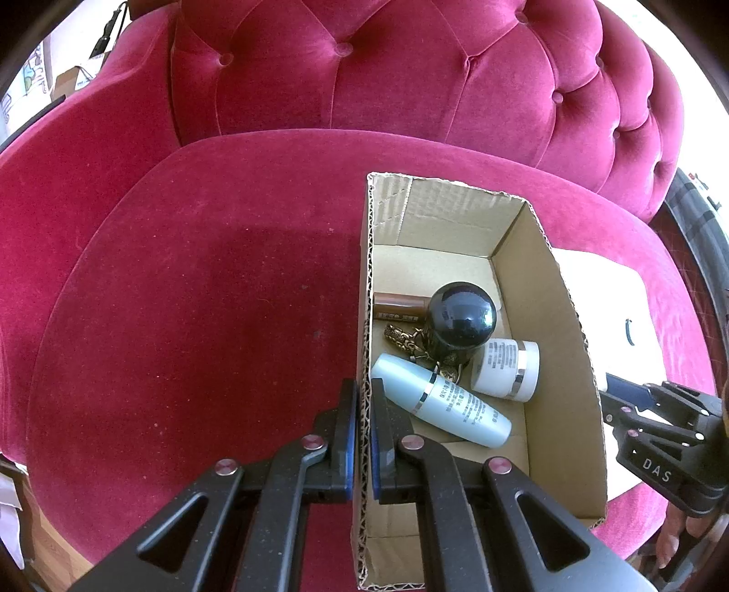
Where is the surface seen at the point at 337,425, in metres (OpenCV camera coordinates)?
(-0.008, 0.035, 0.085)

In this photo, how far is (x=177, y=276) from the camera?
18.5 centimetres

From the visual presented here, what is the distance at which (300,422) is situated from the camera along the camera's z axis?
0.142m

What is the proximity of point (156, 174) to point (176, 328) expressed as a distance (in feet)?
0.895

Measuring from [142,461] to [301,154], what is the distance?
335mm

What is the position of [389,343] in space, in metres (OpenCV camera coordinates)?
(0.016, 0.016, 0.169)

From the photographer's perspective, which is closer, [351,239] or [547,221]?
[351,239]

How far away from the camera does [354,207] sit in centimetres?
23.6

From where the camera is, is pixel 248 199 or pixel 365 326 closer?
pixel 365 326

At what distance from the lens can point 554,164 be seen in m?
0.357

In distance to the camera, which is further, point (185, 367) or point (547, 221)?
point (547, 221)

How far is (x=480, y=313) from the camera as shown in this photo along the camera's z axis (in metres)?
0.128

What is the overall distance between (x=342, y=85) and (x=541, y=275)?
362mm

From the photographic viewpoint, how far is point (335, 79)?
0.949ft

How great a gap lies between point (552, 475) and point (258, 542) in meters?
0.154

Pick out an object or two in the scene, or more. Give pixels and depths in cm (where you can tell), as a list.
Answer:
- brown tube (401, 305): 16.8 cm
- red armchair (387, 68)
- pale blue bottle (449, 406): 13.3 cm
- metal chain (405, 342)
- dark round-capped bottle (460, 318): 12.8 cm
- cardboard box (565, 313): 12.6 cm

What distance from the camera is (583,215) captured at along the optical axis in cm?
29.8

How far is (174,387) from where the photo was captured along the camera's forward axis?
0.143 meters
